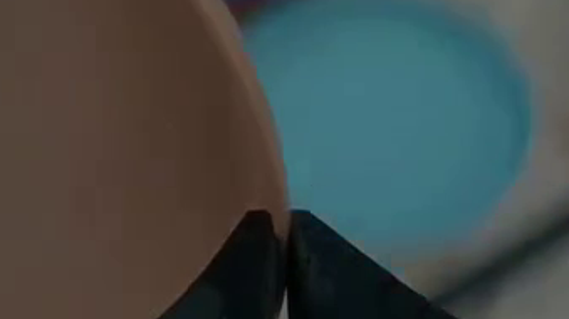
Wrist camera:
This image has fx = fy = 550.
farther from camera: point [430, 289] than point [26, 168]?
Yes
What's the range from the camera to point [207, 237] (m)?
About 0.124m
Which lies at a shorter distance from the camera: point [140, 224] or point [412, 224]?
Point [140, 224]
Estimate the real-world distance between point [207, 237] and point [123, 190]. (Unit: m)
About 0.023m
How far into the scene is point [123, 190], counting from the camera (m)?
About 0.127m
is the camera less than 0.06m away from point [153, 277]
No
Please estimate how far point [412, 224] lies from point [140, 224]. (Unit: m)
About 0.224m
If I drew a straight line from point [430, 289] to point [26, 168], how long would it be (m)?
About 0.273m
